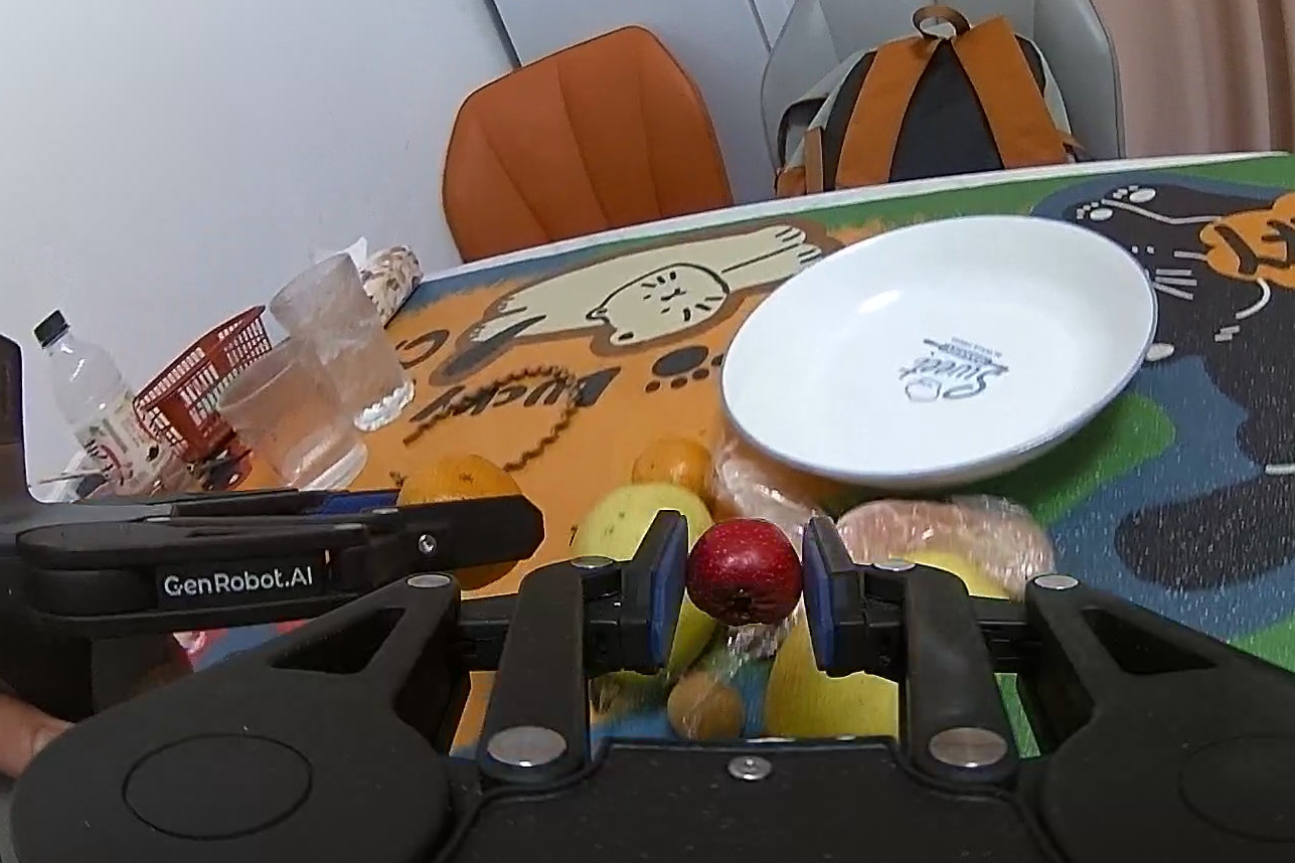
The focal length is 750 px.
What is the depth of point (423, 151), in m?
1.156
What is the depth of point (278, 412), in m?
0.434
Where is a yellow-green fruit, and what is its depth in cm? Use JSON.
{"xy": [808, 705], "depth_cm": 18.8}
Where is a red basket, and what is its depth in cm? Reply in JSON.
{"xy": [176, 405], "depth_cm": 58.6}
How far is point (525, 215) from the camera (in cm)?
123.4
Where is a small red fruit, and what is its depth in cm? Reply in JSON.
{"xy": [741, 564], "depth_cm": 12.0}
